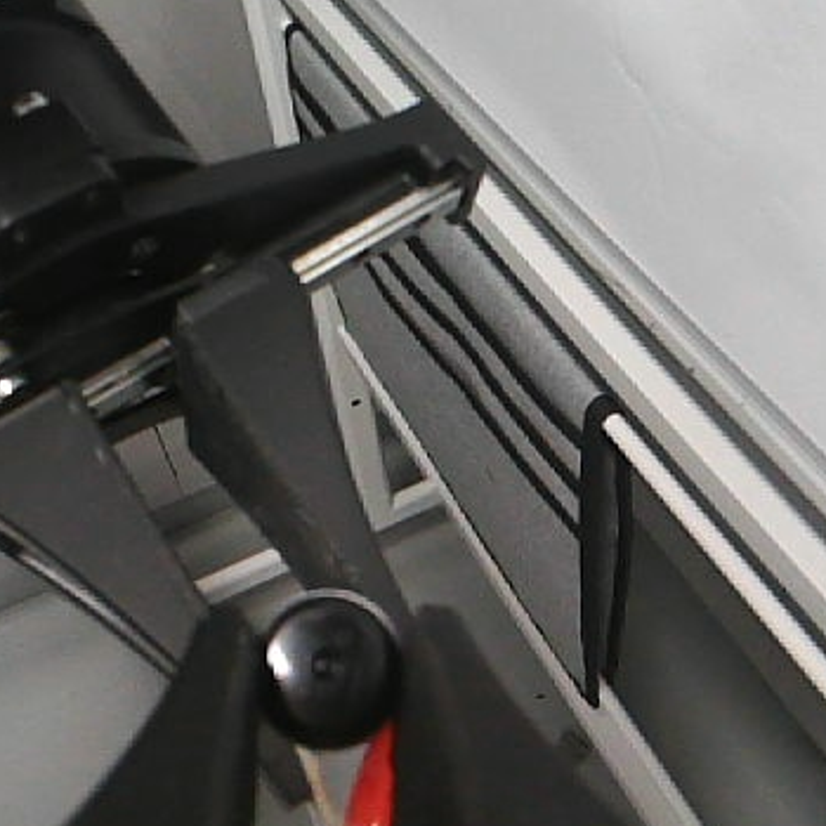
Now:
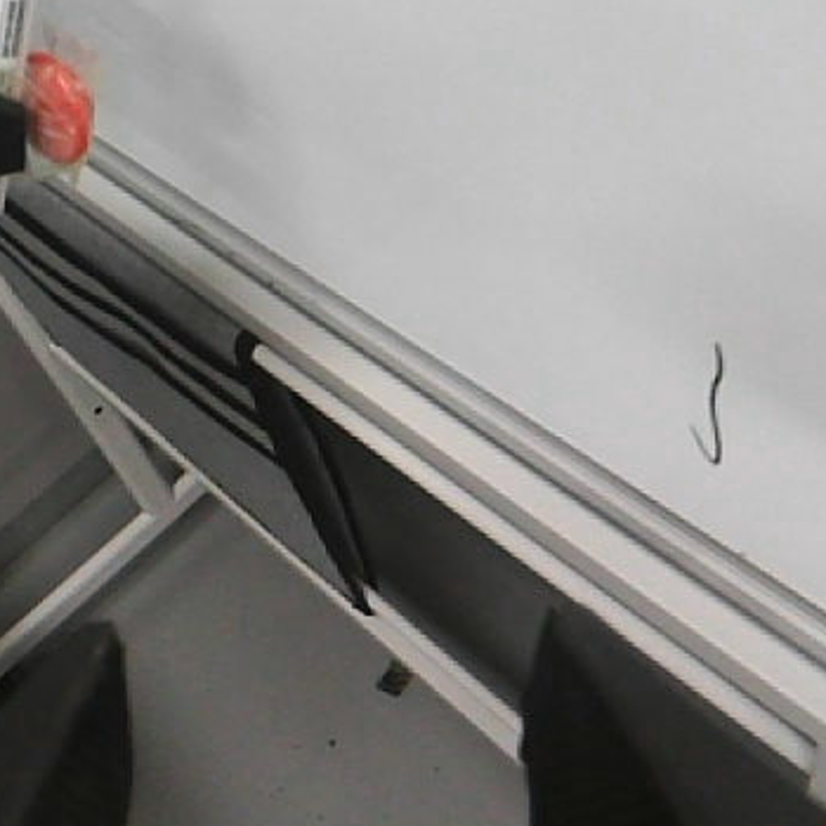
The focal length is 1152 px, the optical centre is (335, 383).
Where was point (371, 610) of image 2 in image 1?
[598, 703]
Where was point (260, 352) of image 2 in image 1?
[615, 421]
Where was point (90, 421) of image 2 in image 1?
[345, 408]
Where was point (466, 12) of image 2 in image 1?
out of view
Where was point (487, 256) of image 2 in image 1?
out of view
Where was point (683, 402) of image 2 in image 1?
out of view
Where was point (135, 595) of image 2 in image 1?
hidden
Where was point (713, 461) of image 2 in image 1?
out of view
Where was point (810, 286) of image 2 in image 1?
out of view
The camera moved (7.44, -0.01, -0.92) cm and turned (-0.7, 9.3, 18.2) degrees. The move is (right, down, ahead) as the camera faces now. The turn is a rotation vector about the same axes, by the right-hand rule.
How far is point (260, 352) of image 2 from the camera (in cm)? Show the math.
In image 1: (615, 421)
Lens distortion: small
Without the rotation = (615, 421) rotated by (0.7, -9.3, -18.2) degrees = (422, 348)
Shift in x = 422 − 260 = 162 px
Pixels from centre = 422 − 335 = 87 px
Depth = (focal length × move right − pixels from centre × move ahead) / shift = (1152 × 7.44 − 87 × (-0.92)) / 162 = (8570.88 − (-80.04)) / 162 = 8650.92 / 162 = 53.4 cm
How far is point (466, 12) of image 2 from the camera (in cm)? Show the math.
In image 1: out of view, so can't triangulate
Depth by eye ≈ 24.2 cm
